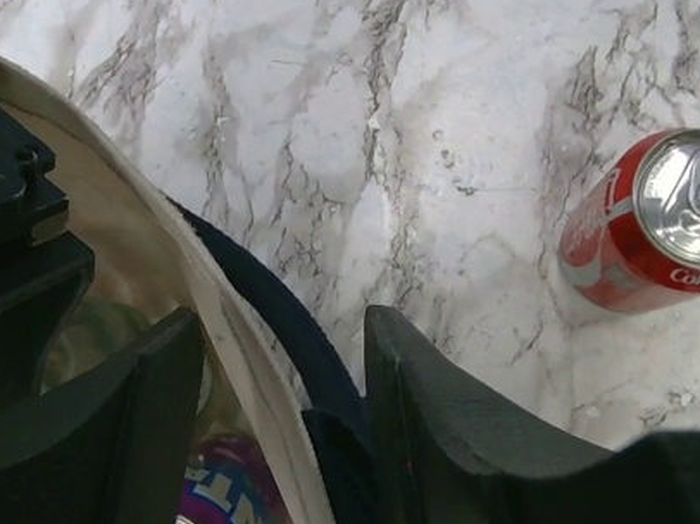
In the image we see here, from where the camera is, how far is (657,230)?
9.89 inches

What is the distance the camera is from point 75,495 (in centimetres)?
6.4

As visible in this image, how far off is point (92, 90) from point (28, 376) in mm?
282

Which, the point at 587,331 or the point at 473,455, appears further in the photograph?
the point at 587,331

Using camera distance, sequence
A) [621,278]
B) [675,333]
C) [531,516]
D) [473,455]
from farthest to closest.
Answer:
[675,333] → [621,278] → [473,455] → [531,516]

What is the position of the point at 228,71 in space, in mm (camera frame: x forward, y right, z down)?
(403, -74, -116)

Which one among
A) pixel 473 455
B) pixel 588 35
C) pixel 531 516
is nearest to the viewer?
pixel 531 516

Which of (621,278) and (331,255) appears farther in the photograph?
(331,255)

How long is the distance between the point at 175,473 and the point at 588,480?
85mm

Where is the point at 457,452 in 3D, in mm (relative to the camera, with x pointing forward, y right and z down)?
(72, 11, 20)

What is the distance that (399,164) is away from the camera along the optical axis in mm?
383

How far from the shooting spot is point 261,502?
0.288 metres

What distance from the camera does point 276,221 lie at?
1.260 ft

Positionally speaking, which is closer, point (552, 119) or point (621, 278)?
point (621, 278)

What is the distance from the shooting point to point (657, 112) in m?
0.375

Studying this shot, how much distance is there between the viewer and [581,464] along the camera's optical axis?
0.067 m

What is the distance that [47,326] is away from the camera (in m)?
0.161

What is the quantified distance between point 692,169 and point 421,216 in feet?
0.499

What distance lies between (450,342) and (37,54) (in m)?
0.314

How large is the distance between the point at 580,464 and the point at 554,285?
0.309 meters

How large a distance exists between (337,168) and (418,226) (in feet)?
0.188

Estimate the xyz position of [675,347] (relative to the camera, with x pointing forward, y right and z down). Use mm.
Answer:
(353, 165, 43)

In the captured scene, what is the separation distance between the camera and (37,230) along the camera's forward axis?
0.132 meters
